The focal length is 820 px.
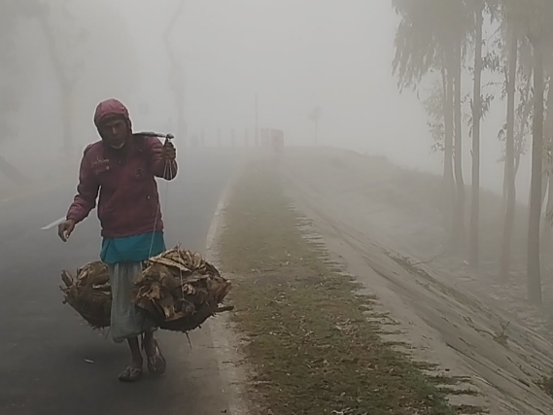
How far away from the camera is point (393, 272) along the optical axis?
13744 mm

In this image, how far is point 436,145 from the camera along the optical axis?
30.8 meters

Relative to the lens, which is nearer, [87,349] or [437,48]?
[87,349]

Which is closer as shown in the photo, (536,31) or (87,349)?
(87,349)

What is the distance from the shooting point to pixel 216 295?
5.84m

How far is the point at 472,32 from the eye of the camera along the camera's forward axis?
877 inches

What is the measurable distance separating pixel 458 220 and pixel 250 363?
63.8 ft

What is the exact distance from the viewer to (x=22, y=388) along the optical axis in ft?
19.3

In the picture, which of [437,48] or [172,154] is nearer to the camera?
[172,154]

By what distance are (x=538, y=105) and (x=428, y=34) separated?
616cm

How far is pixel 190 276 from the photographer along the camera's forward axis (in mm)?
5722

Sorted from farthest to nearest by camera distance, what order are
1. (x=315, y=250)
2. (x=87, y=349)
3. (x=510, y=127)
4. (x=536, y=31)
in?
(x=510, y=127)
(x=536, y=31)
(x=315, y=250)
(x=87, y=349)

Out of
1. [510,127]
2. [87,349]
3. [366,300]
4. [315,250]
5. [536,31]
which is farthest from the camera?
[510,127]

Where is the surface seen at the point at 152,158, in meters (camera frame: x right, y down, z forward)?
(-0.91, -0.36, 5.97)

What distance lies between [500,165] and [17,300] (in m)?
74.9

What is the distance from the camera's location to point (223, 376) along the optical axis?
20.9 feet

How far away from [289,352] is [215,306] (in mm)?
1288

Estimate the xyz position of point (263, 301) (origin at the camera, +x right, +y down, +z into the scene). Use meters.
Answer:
(-0.14, 1.03, 9.01)

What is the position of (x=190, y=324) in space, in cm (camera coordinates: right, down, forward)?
(-62, 83, 580)

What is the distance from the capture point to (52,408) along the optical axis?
5476 mm

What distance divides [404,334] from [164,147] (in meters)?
3.11

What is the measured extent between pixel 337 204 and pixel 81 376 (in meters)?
23.5

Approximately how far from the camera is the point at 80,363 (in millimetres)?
6594
